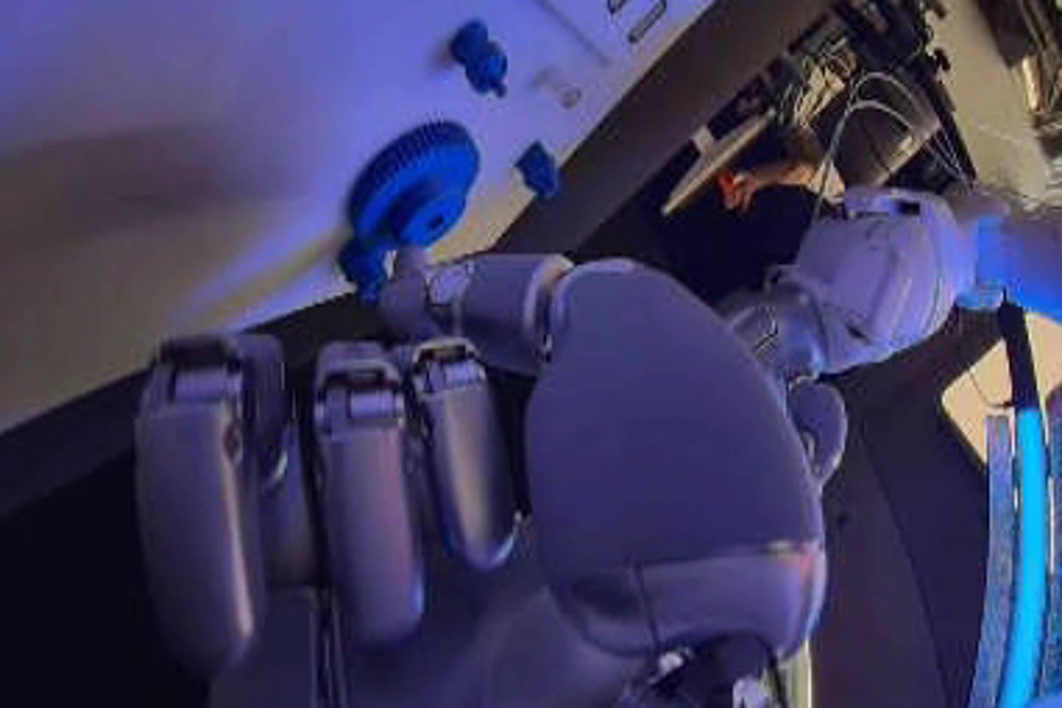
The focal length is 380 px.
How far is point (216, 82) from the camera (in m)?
0.063
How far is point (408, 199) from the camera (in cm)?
14.4
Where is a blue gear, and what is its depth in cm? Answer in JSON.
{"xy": [419, 188], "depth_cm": 14.4}
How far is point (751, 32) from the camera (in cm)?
29.1
